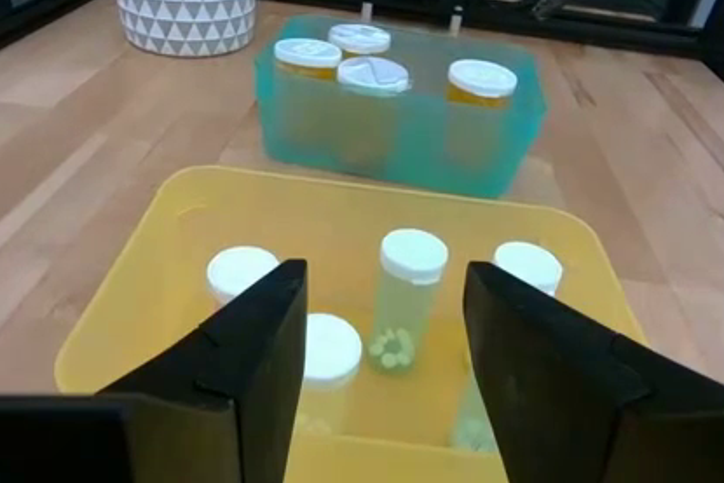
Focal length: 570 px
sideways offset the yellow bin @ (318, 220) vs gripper Left 19 mm
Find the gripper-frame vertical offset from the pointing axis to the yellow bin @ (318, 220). Down 47 mm
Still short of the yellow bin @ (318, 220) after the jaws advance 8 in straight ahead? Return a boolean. False
